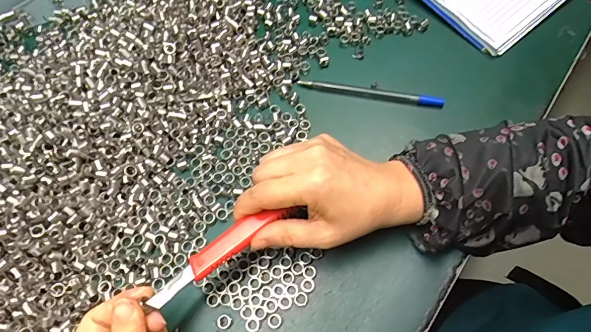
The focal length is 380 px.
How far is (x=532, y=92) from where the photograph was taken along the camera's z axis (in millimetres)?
374

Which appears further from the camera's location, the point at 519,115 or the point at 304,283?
the point at 519,115

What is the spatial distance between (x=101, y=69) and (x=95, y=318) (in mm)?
225

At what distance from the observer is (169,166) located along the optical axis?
354 millimetres

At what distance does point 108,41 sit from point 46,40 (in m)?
0.11

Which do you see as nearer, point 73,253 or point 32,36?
point 73,253

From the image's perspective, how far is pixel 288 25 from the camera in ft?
1.36

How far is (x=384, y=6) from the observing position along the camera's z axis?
422 millimetres

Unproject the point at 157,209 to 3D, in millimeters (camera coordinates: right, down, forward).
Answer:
(-120, 38, 335)

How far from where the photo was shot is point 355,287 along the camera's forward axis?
0.31 meters

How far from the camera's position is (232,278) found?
31.0 cm

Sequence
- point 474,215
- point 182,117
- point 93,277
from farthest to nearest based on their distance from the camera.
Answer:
point 182,117, point 93,277, point 474,215

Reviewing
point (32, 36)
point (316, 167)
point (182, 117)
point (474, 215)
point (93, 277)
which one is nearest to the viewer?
point (316, 167)

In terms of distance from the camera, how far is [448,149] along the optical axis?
0.28 m

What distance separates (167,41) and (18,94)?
6.03 inches

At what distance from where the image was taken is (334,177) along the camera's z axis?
0.25 m

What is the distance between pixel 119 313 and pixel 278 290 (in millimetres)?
116

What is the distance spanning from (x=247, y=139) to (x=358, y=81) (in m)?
0.13

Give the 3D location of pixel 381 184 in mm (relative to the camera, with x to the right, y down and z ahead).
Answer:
(60, 13, 267)

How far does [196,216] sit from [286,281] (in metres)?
0.10

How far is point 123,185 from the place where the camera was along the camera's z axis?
1.131 feet

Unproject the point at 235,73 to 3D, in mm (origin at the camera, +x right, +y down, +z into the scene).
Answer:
(-60, -93, 385)
